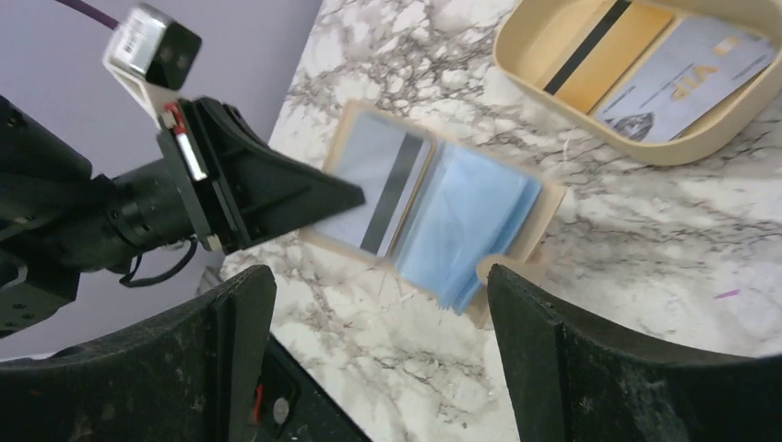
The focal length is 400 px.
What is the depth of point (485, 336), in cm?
32.4
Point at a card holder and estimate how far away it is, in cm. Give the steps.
Position in the image: (457, 211)
Opposite edges: (408, 281), (463, 145)
Apparent size = √((463 - 408)² + (281 - 145)²) = 147 px
Actual size ≈ 9.4 cm
Depth = focal length · actual size / apparent size = 400 · 9.4 / 147 = 25.6 cm
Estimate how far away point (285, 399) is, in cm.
47.2
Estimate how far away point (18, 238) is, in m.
0.246
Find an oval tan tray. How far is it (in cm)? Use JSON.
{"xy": [514, 62], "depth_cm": 35.6}
